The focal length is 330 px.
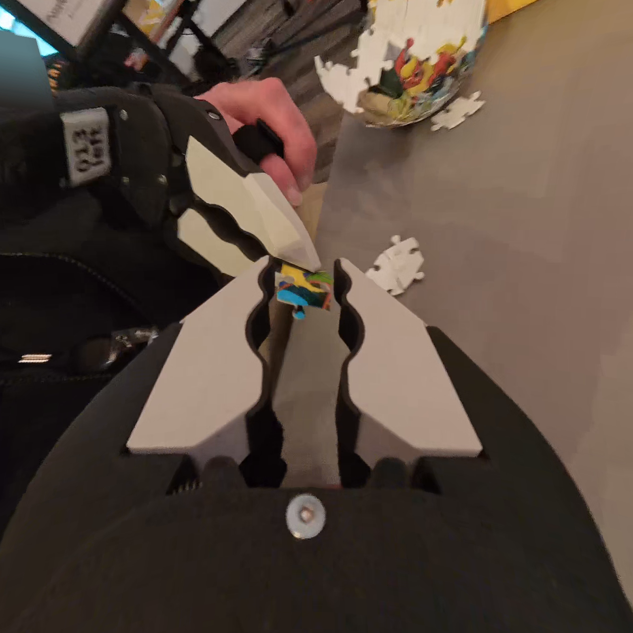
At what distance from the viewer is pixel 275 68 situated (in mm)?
2568

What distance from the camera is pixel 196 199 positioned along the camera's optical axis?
17.5 centimetres

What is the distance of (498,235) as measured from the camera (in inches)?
8.14

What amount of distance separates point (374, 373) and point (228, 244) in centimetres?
12.2

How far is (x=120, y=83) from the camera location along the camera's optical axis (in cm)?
111.8

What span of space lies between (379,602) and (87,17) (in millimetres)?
767

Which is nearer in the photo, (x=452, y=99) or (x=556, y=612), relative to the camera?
(x=556, y=612)

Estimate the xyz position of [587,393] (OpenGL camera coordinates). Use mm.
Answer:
(123, -34, -156)

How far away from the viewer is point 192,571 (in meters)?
0.046

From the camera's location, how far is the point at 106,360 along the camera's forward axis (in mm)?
247

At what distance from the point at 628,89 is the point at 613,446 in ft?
0.674

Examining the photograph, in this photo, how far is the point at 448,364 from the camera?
0.084 m

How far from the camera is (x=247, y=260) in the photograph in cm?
16.9

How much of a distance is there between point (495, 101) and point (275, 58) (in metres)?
3.231

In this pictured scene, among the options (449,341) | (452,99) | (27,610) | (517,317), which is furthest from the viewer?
(452,99)

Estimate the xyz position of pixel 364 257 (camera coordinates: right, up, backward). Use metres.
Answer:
(0.039, 0.050, -0.266)

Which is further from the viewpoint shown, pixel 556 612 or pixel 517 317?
pixel 517 317

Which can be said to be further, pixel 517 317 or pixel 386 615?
pixel 517 317

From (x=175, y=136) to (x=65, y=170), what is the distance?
6.4 cm

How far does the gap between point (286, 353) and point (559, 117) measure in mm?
255

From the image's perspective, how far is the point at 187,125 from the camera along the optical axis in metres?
0.155

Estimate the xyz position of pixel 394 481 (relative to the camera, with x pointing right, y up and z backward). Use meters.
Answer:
(0.013, -0.029, -0.060)

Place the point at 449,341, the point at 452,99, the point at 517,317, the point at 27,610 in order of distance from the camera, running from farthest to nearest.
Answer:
the point at 452,99, the point at 517,317, the point at 449,341, the point at 27,610
